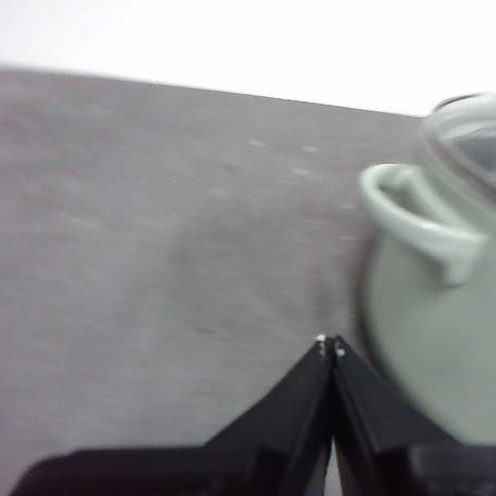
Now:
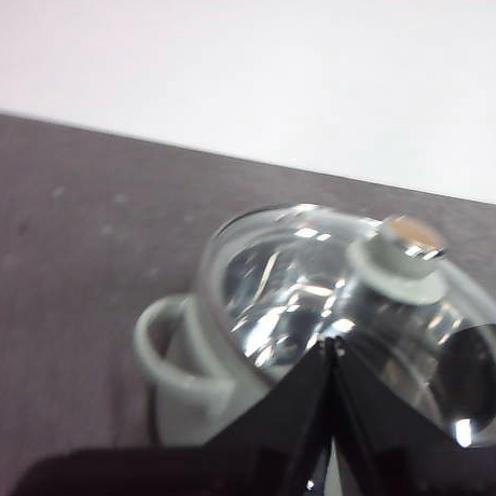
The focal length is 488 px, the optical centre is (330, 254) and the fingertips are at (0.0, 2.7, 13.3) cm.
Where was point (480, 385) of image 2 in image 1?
out of view
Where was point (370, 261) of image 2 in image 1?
out of view
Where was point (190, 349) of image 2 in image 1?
[423, 207]
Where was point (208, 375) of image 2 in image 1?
[452, 227]
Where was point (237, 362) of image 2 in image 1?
[493, 208]
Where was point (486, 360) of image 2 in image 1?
out of view
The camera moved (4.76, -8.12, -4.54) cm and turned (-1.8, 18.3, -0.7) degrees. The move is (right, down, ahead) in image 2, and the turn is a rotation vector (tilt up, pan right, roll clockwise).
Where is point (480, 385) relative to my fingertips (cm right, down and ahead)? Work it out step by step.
Match in image 1: out of view, so can't triangulate
Estimated depth ≈ 36.2 cm
Right of the camera = (x − centre x) × depth ÷ focal length = (480 − 330) × 36.2 ÷ 488 = 11.1 cm
Down from the camera = (y − centre y) × depth ÷ focal length = (385 − 254) × 36.2 ÷ 488 = 9.7 cm
Offset = (right, down, depth) − fingertips = (11.1, 9.7, 36.2) − (0.0, 2.7, 13.3) = (11.1, 7.0, 22.9) cm
Between the fingers? no
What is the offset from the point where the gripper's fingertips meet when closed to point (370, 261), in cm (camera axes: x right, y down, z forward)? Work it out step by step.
Match in image 1: out of view, so can't triangulate
Estimated depth ≈ 31.8 cm
Right of the camera = (x − centre x) × depth ÷ focal length = (370 − 330) × 31.8 ÷ 488 = 2.6 cm
Down from the camera = (y − centre y) × depth ÷ focal length = (261 − 254) × 31.8 ÷ 488 = 0.5 cm
Offset = (right, down, depth) − fingertips = (2.6, 0.5, 31.8) − (0.0, 2.7, 13.3) = (2.6, -2.2, 18.5) cm
Between the fingers? no
